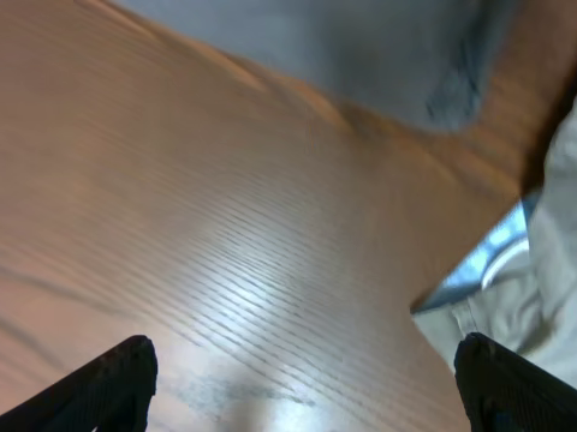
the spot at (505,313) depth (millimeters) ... 251
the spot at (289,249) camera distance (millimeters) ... 263
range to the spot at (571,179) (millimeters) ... 233
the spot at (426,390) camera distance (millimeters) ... 267
